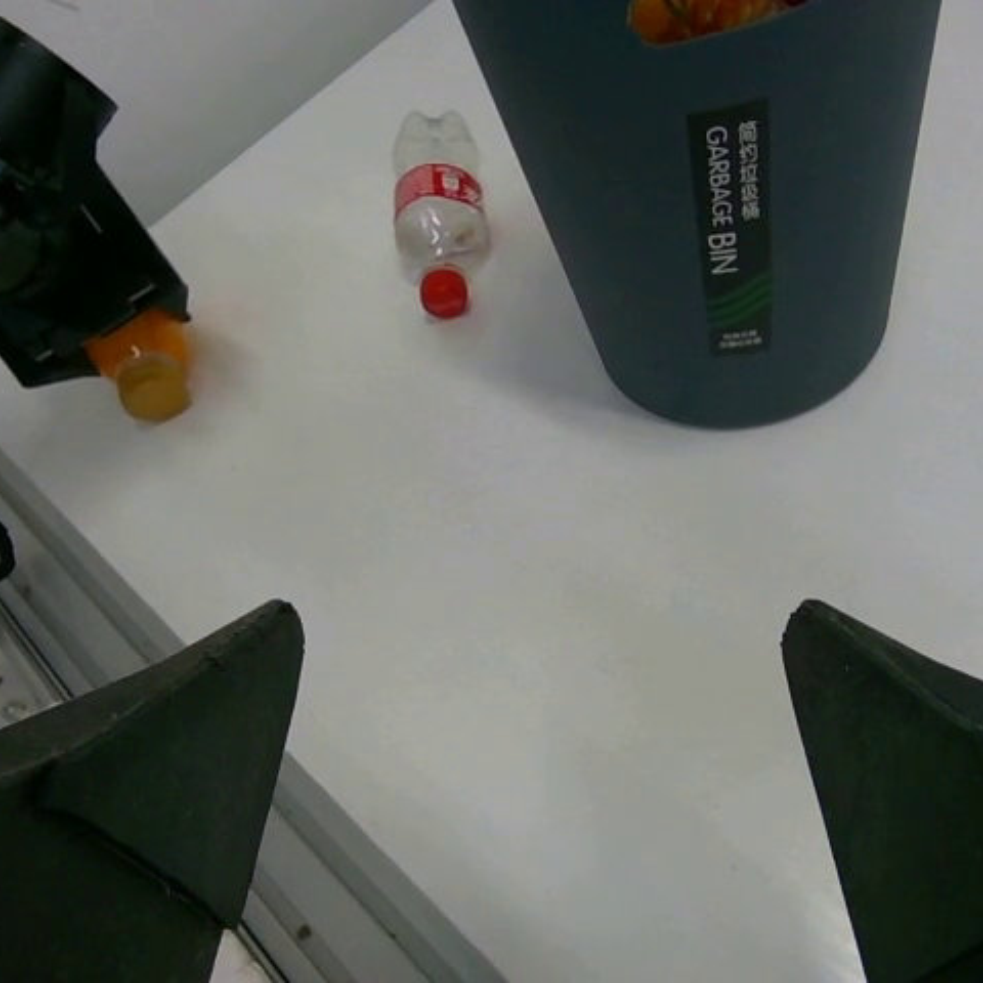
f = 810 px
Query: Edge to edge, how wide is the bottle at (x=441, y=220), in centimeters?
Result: 5.6 centimeters
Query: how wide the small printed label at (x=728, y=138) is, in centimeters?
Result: 2.5 centimeters
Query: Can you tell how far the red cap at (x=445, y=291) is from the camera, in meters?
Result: 0.479 meters
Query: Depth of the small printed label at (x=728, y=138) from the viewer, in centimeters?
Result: 26.2 centimeters
